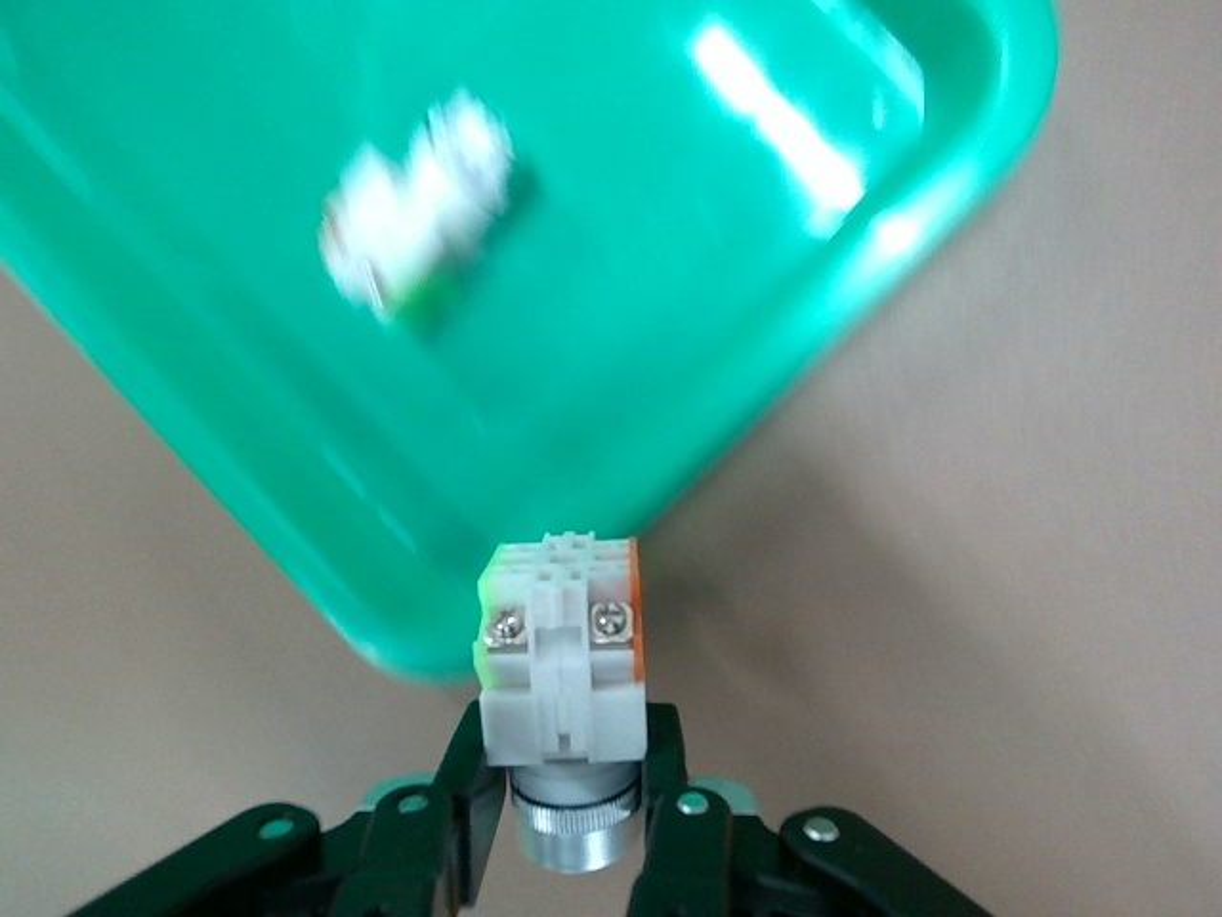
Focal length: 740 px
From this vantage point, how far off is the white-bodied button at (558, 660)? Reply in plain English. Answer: Roughly 13 cm.
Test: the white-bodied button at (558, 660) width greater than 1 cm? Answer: yep
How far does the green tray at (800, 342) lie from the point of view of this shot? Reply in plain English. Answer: Somewhere near 19 cm.
